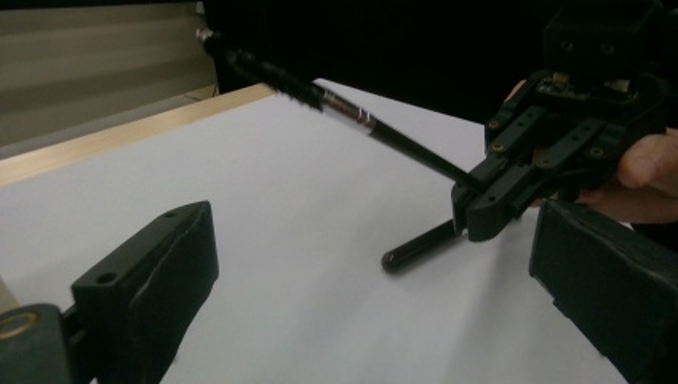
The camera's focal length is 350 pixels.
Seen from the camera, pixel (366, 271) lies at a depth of 0.262m.
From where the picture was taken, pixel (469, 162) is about 0.411m away.
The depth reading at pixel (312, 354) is 0.205m.
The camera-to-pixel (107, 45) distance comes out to 1.304m.
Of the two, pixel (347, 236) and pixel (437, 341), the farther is pixel (347, 236).
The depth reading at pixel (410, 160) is 0.406m.
